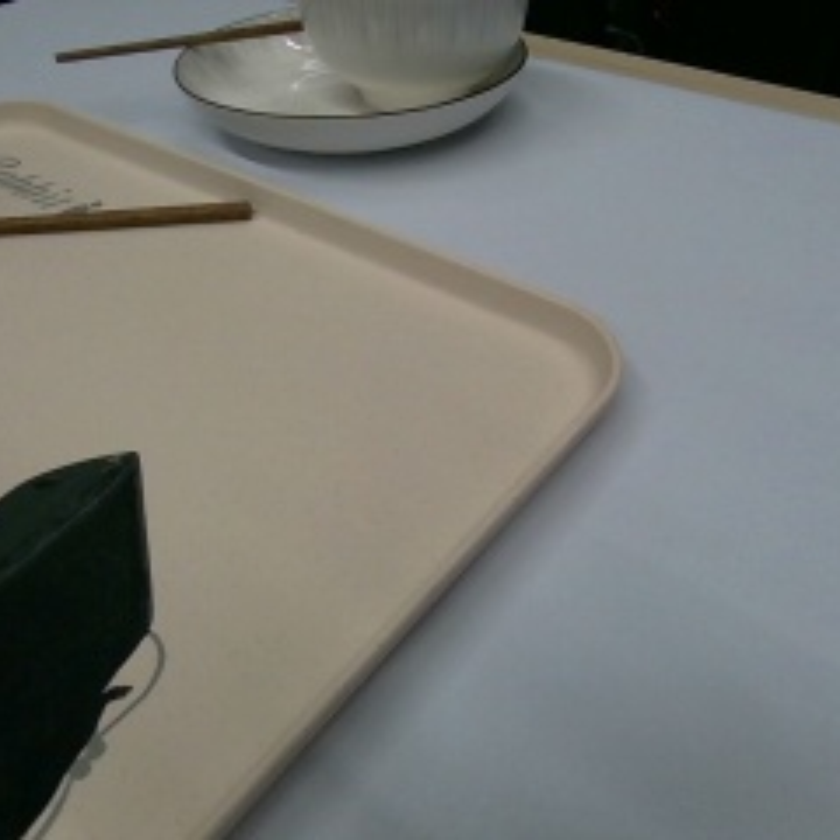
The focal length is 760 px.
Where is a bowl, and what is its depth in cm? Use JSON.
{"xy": [411, 50], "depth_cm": 35.0}
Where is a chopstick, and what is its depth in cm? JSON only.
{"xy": [222, 211], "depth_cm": 31.8}
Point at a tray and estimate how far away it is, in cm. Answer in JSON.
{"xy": [351, 393], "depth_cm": 24.3}
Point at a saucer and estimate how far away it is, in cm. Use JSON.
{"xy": [257, 82], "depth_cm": 41.0}
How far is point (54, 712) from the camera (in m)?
0.072
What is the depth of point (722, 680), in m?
0.174
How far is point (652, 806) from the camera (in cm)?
15.5
